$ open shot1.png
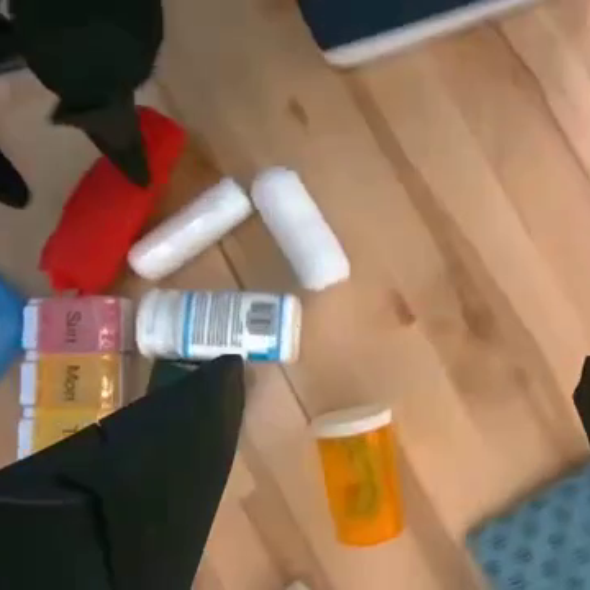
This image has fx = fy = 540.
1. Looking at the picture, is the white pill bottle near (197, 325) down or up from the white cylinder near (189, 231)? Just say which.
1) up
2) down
2) down
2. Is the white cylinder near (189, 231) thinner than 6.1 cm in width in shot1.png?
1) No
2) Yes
2) Yes
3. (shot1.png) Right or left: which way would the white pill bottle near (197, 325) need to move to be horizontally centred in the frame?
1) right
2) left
1) right
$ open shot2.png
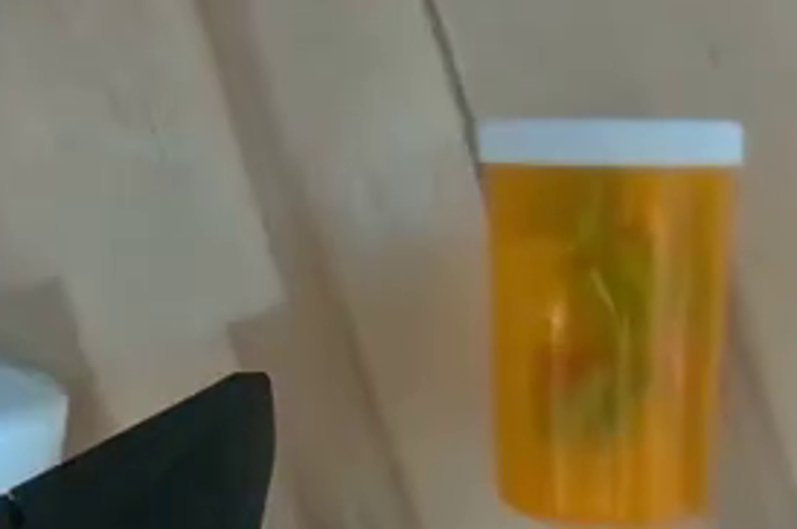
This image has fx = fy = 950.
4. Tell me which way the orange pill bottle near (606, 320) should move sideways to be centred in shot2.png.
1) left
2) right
1) left
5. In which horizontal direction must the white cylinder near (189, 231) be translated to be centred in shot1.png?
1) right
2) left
1) right
